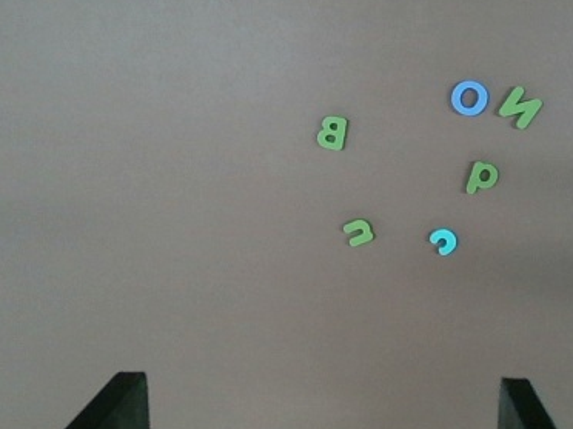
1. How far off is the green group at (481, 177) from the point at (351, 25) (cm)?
About 18.9 cm apart.
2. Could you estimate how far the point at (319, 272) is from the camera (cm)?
About 59.6 cm from the camera.
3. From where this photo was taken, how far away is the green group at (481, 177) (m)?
It's about 0.552 m away.
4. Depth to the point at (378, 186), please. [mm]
About 570 mm.
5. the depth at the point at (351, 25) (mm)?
That's 543 mm.
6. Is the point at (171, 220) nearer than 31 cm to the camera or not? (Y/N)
N.
